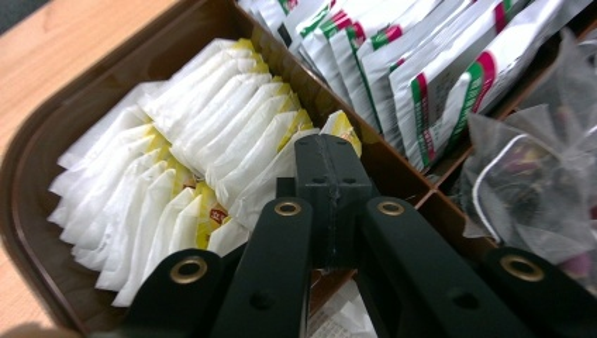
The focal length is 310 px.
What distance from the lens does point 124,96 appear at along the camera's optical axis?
5.47 inches

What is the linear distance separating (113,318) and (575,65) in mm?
205

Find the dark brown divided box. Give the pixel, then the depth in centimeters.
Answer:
(27, 183), 11.7 centimeters

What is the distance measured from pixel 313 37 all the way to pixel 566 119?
105 millimetres

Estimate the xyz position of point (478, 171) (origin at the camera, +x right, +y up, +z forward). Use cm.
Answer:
(6.5, -0.1, 11.0)

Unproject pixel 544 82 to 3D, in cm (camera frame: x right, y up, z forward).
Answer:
(9.8, 3.5, 12.1)

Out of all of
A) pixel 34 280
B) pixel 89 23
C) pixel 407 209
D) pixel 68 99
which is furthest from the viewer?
pixel 89 23

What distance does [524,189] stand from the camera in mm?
103

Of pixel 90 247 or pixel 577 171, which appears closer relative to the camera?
pixel 577 171

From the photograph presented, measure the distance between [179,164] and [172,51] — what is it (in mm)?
52

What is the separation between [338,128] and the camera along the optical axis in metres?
0.118

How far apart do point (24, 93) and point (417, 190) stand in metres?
0.234

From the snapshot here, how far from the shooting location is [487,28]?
13.0 centimetres

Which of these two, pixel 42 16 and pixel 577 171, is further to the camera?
pixel 42 16

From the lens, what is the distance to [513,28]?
0.375ft

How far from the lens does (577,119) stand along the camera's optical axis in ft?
0.390

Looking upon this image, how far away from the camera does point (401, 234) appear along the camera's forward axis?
68 millimetres

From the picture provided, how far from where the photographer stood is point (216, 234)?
130 millimetres
